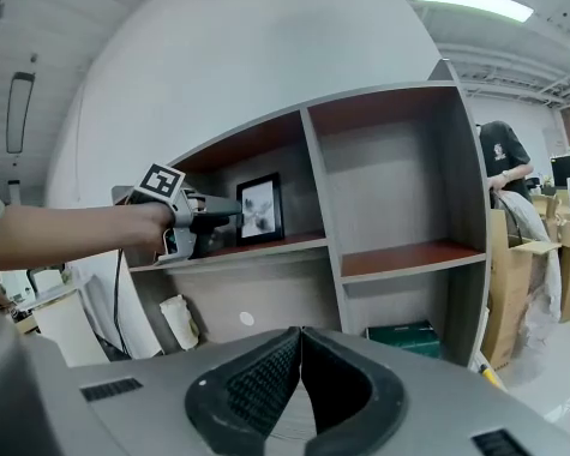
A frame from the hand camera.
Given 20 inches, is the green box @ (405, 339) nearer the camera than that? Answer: yes
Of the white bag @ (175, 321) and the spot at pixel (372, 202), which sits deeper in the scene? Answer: the white bag @ (175, 321)
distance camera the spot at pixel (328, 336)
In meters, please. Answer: ~0.089 meters
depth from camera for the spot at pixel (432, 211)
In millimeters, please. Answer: ~314 millimeters
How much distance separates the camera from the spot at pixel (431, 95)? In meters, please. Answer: ~0.203 meters
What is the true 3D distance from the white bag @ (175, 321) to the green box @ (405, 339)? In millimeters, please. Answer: ~677 millimeters
